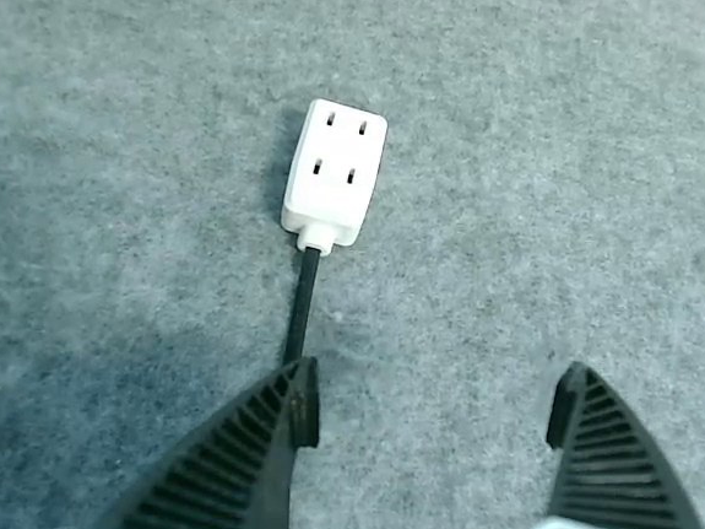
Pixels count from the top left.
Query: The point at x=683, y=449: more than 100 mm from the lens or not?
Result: yes
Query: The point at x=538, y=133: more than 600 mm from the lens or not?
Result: no
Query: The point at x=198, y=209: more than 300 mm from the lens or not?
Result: no
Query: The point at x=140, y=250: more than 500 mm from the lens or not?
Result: no
